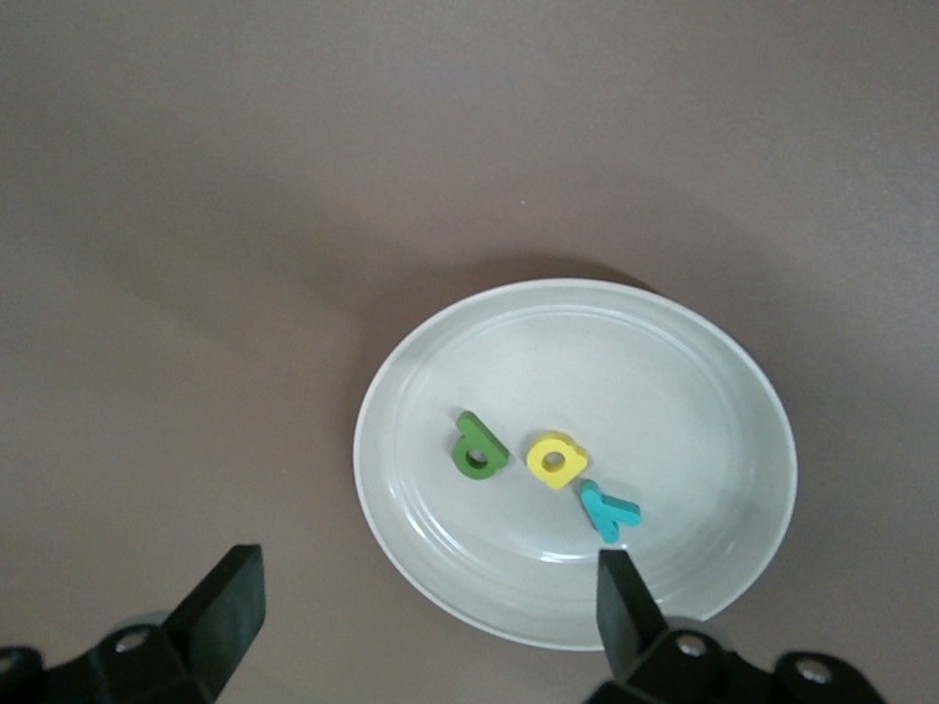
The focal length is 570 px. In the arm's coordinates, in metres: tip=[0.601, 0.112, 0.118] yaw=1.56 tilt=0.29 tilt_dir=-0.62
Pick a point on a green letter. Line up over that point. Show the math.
Green letter: pixel (477, 448)
Where the gripper would land: (489, 396)
Offset right in the picture ≈ -0.005 m
Offset up in the picture ≈ -0.025 m
Picture right, in the arm's axes = (cos(yaw), sin(yaw)) = (cos(1.56), sin(1.56)) = (0.011, 1.000)
Picture up, in the arm's axes = (-sin(yaw), cos(yaw)) = (-1.000, 0.011)
Move = offset right · picture right + offset up · picture up = -0.005 · (0.011, 1.000) + (-0.025) · (-1.000, 0.011) = (0.025, -0.005) m
Goal = tip + move = (0.601, 0.112) + (0.025, -0.005) = (0.626, 0.107) m
Length of the move = √(0.025² + (-0.005)²) = 0.025 m
Lined up to begin with (within 0.02 m)? 0.025 ≥ 0.02, so no
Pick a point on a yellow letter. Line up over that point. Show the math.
Yellow letter: pixel (556, 459)
Where the gripper would land: (489, 396)
Offset right in the picture ≈ 0.033 m
Offset up in the picture ≈ -0.032 m
Picture right, in the arm's axes = (cos(yaw), sin(yaw)) = (cos(1.56), sin(1.56)) = (0.011, 1.000)
Picture up, in the arm's axes = (-sin(yaw), cos(yaw)) = (-1.000, 0.011)
Move = offset right · picture right + offset up · picture up = 0.033 · (0.011, 1.000) + (-0.032) · (-1.000, 0.011) = (0.032, 0.033) m
Goal = tip + move = (0.601, 0.112) + (0.032, 0.033) = (0.633, 0.145) m
Length of the move = √(0.032² + 0.033²) = 0.046 m
Lined up to begin with (within 0.02 m)? 0.046 ≥ 0.02, so no
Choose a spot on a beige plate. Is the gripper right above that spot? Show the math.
Beige plate: pixel (734, 368)
Where the gripper would land: (489, 396)
Offset right in the picture ≈ 0.104 m
Offset up in the picture ≈ 0.026 m
Picture right, in the arm's axes = (cos(yaw), sin(yaw)) = (cos(1.56), sin(1.56)) = (0.011, 1.000)
Picture up, in the arm's axes = (-sin(yaw), cos(yaw)) = (-1.000, 0.011)
Move = offset right · picture right + offset up · picture up = 0.104 · (0.011, 1.000) + 0.026 · (-1.000, 0.011) = (-0.025, 0.104) m
Goal = tip + move = (0.601, 0.112) + (-0.025, 0.104) = (0.576, 0.216) m
Length of the move = √((-0.025)² + 0.104²) = 0.107 m
Lined up (within 0.02 m)? 0.107 ≥ 0.02, so no
